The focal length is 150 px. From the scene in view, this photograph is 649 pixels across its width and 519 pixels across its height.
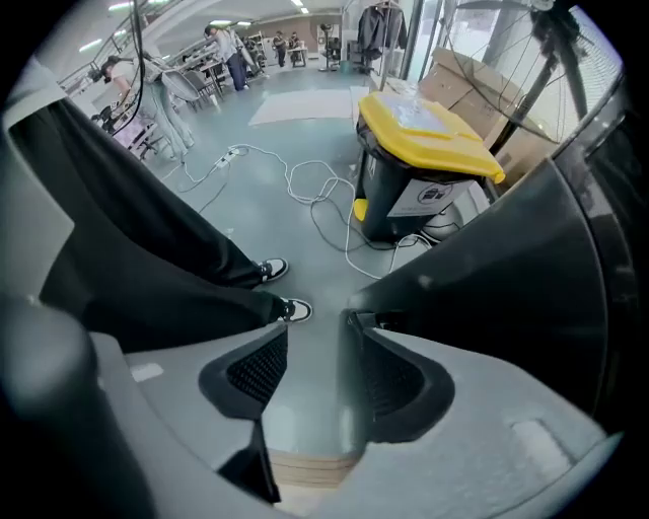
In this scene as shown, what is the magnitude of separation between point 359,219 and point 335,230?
0.133 metres

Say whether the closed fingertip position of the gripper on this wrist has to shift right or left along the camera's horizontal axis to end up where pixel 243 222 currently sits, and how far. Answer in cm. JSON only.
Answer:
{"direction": "left", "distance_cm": 45.7}

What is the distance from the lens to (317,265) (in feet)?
2.357

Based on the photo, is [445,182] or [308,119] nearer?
[445,182]

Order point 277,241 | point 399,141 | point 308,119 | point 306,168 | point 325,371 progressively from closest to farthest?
point 399,141
point 325,371
point 277,241
point 306,168
point 308,119

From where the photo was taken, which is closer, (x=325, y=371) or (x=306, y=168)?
(x=325, y=371)

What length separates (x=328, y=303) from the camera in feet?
2.173

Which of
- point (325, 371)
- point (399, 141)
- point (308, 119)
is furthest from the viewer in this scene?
point (308, 119)

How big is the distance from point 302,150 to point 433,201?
95.3cm

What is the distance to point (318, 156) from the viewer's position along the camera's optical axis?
95.0 centimetres

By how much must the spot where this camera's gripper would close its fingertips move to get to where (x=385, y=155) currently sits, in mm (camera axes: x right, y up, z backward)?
(146, 282, -197)

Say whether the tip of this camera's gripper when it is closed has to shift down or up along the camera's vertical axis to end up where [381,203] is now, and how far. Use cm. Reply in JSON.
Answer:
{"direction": "up", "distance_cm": 22.4}

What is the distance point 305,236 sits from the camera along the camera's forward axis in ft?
2.512

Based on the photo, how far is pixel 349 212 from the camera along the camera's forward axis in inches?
31.46

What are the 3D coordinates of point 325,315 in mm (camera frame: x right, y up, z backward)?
(-2, -267, -647)

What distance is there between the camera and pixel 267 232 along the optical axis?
781 mm

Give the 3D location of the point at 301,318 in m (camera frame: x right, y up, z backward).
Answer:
(-0.100, -0.270, -0.618)

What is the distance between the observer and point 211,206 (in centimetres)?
85.6

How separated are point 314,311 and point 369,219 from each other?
46.3cm

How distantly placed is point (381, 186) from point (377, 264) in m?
0.387

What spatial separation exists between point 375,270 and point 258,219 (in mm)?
678

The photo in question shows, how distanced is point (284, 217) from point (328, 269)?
0.370 m

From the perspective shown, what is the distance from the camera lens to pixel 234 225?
31.60 inches

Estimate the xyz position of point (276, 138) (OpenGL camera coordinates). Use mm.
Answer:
(-399, 951, -1043)

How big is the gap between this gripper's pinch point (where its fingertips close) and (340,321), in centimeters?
57.5

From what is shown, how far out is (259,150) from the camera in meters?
1.002

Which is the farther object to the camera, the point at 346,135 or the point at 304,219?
the point at 346,135
